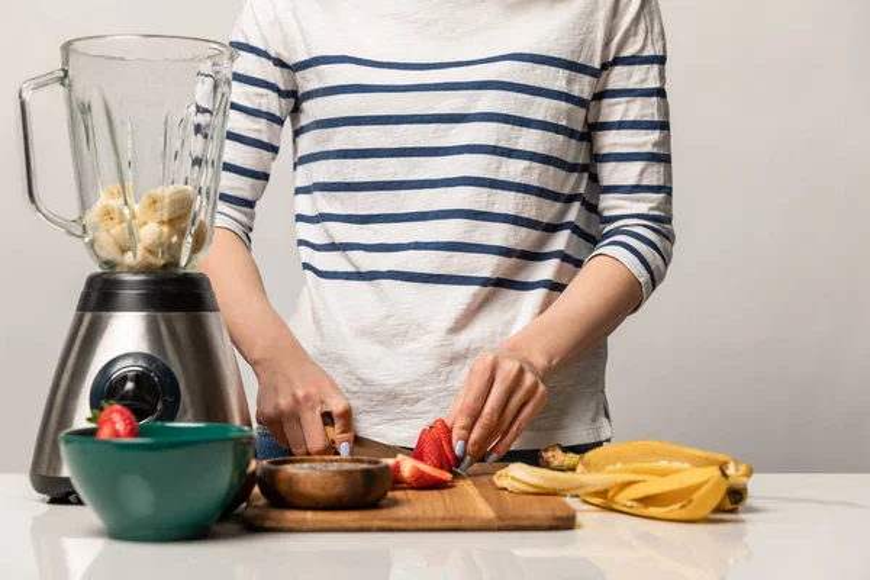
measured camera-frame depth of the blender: 1.58 m.
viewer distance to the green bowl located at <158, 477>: 1.38 m.
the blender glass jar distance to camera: 1.65 m.
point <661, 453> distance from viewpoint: 1.58 m.
